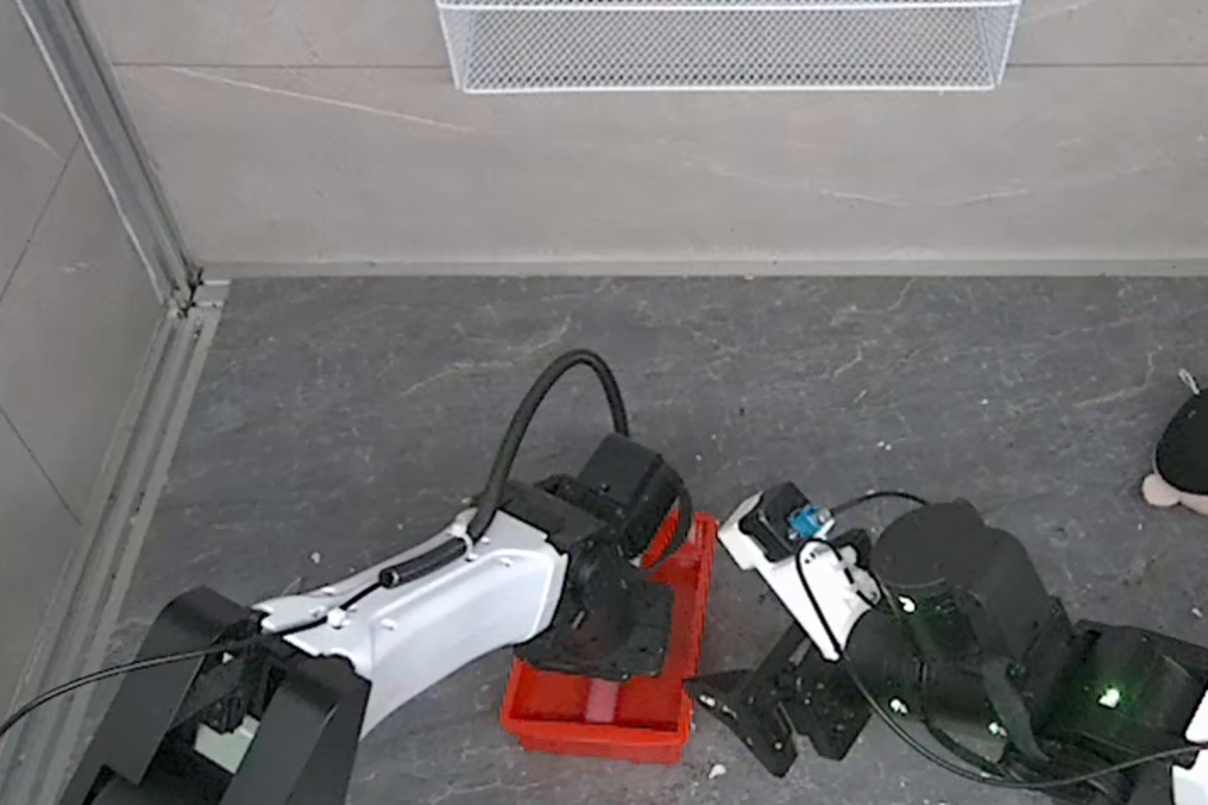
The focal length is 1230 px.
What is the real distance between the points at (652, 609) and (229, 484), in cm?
44.8
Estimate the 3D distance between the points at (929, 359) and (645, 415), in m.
0.28
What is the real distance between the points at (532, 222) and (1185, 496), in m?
0.66
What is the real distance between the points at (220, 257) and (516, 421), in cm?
68.2
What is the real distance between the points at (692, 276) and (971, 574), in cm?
71.4
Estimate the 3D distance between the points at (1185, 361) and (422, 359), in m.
0.72
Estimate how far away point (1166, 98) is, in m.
1.12
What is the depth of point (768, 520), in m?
0.64
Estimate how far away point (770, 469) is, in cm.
108.5
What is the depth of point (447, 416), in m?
1.12
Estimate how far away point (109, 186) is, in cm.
114.5
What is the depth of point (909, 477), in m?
1.07
